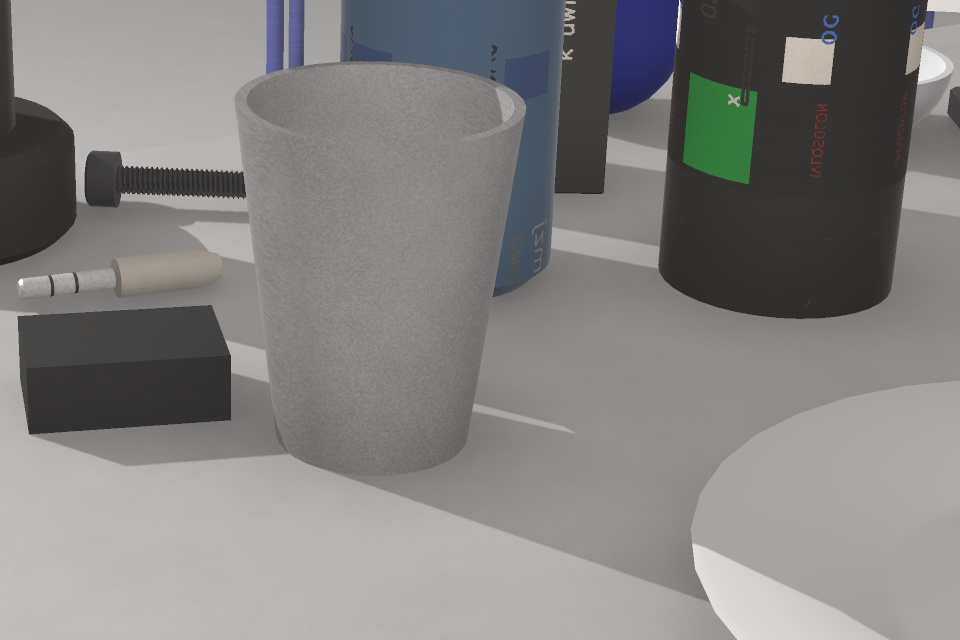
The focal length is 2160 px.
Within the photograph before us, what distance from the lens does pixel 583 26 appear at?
2.457 ft

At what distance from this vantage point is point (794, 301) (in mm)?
671

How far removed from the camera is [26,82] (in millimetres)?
3428

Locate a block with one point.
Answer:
[123, 369]

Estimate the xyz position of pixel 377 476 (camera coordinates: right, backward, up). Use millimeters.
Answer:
(-27, -561, -41)

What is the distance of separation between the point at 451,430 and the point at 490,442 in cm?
1.9

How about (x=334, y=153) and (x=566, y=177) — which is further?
(x=566, y=177)

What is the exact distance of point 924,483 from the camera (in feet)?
1.82

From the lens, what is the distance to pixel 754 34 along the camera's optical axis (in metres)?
0.64

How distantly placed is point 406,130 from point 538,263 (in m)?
0.11

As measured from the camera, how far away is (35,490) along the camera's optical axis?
54.5cm

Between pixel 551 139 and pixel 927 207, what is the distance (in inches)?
6.90

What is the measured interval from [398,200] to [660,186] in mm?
277

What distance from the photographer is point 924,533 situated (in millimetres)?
536

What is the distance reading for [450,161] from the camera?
52.2 cm

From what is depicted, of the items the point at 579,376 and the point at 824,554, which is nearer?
the point at 824,554

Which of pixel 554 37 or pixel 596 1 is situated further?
pixel 596 1

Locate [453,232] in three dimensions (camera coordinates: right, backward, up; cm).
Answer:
(-0.7, -53.3, 2.2)
